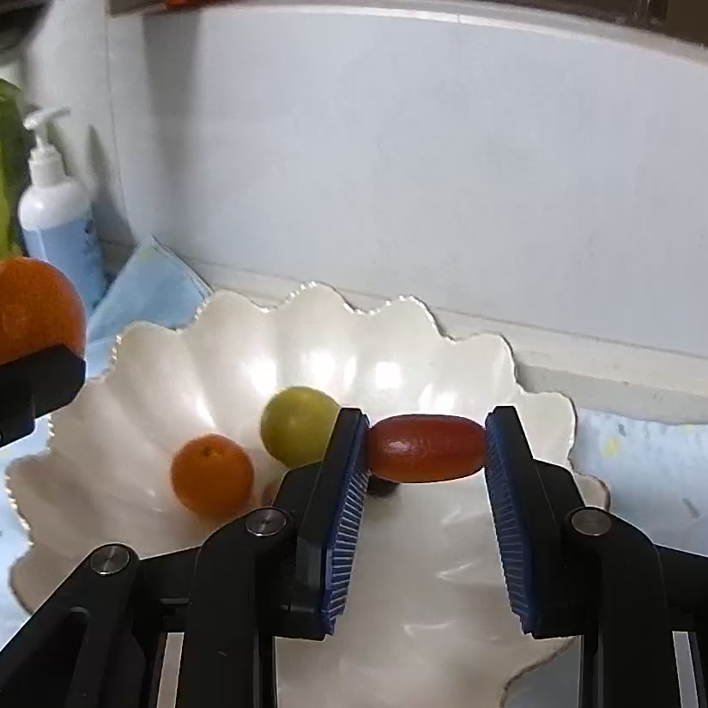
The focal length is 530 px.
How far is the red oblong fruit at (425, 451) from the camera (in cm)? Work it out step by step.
Actual size ~ 1.6 cm
Endpoints: (425, 414), (425, 483)
Size in pixels = 483 - 414 = 69 px
Distance = focal length * actual size / size in pixels = 530 * 1.6 / 69 = 12.3 cm
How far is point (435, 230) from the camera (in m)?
0.323
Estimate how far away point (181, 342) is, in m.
0.303
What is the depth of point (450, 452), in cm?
11.4
